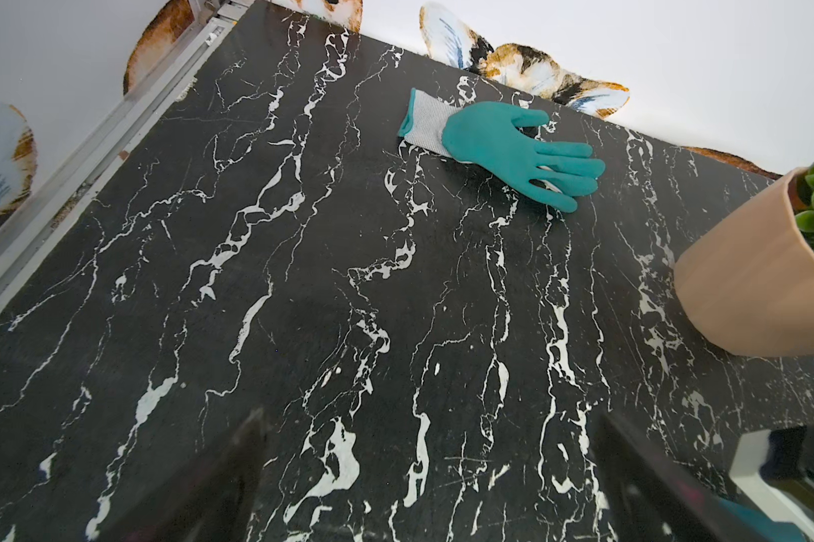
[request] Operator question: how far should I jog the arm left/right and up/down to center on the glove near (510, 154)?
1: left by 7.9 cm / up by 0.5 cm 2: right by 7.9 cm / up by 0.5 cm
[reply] 2: right by 7.9 cm / up by 0.5 cm
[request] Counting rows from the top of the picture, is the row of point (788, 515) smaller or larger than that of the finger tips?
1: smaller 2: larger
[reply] 2: larger
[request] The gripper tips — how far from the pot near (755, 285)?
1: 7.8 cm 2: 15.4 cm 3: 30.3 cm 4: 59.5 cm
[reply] 3: 30.3 cm
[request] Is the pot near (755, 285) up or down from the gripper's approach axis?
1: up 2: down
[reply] 2: down
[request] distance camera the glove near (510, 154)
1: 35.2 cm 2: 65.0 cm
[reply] 1: 35.2 cm
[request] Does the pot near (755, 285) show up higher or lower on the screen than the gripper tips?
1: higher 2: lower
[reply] 1: higher
